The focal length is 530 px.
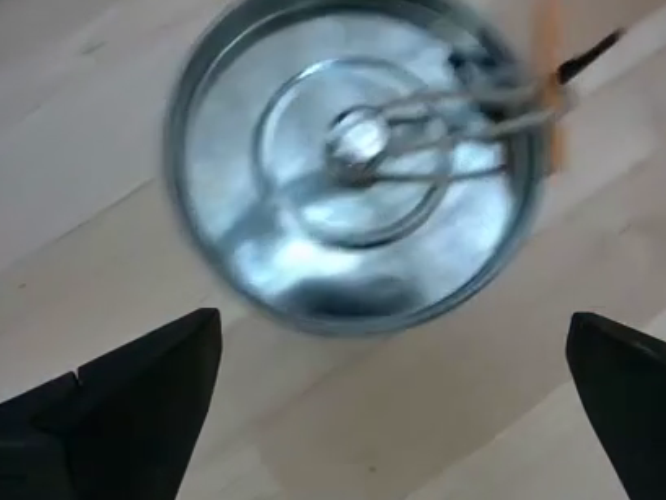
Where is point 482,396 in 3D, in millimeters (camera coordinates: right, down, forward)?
(52, 51, 182)

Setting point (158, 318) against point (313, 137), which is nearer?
point (313, 137)

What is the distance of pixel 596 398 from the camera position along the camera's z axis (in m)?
0.096

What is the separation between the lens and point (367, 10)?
107 mm

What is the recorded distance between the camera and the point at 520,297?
18.7 cm

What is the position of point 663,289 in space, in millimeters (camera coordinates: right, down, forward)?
(120, 14, 188)

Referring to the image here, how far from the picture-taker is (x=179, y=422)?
8.9 centimetres

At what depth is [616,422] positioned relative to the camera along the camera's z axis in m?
0.090

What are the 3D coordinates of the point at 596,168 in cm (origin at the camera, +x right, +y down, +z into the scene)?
(9.9, -3.1, 19.5)

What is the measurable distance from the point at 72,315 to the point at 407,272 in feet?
0.435

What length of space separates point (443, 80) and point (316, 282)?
0.155 ft

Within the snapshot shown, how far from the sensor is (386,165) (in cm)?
10.3

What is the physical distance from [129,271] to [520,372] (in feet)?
0.463

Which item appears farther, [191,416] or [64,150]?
[64,150]

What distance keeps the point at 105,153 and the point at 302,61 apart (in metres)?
0.115

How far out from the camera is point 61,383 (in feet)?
0.236

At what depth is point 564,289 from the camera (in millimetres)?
188

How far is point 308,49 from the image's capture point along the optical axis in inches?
4.20

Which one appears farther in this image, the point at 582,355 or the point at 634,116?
the point at 634,116

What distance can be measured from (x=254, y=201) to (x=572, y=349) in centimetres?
7.1

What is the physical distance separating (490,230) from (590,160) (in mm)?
117
